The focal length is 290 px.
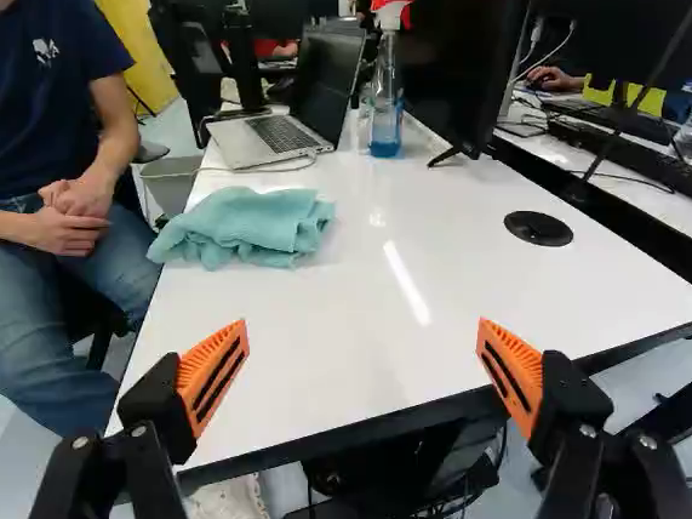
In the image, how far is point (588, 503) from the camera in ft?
0.26

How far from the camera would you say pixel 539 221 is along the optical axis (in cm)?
40.8

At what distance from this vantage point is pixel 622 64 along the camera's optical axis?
486 millimetres

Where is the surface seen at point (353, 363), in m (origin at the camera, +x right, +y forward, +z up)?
(0.007, 0.245, -0.088)

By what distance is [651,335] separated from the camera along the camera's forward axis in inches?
10.09

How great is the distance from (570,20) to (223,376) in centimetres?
83.5

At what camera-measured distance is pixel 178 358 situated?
13.0 centimetres

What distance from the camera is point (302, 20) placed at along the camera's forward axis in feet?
6.13

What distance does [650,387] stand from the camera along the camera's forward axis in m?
0.96

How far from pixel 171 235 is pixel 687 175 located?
0.85m

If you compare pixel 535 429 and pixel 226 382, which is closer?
pixel 535 429

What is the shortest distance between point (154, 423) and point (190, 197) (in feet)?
1.46

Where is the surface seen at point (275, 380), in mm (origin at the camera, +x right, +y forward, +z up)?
(-57, 235, -98)

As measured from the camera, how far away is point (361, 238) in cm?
38.6

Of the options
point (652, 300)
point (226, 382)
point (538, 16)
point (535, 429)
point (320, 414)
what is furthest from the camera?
point (538, 16)

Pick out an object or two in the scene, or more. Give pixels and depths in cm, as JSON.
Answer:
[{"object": "spray bottle", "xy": [383, 75], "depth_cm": 53.2}, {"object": "laptop", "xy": [279, 126], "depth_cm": 73.2}, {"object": "white table", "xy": [444, 312], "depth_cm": 28.4}, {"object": "towel", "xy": [244, 227], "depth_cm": 33.9}]

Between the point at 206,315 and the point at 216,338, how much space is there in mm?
151

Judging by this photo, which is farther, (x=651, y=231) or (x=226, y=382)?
(x=651, y=231)
